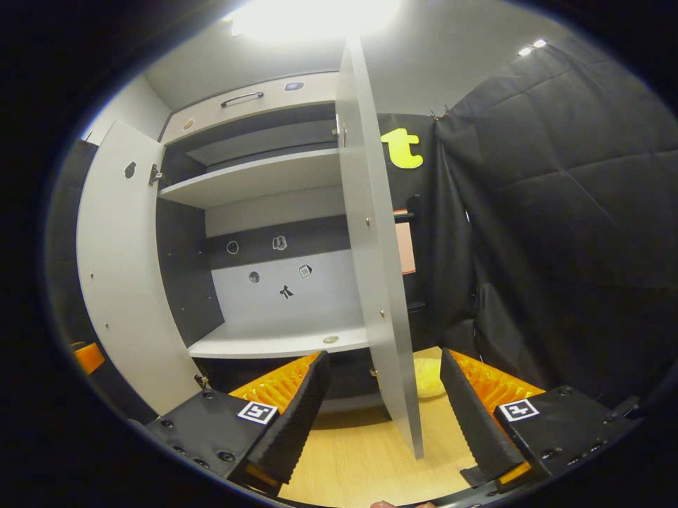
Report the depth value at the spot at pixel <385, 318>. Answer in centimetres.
19.3 cm.
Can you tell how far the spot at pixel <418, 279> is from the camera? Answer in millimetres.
969 mm.
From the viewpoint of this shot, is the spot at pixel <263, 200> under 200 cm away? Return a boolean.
True
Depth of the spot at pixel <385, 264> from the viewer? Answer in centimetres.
16.3 cm.
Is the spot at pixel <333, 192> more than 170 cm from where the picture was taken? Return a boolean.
False
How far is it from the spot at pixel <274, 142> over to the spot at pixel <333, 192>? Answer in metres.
0.270 m.
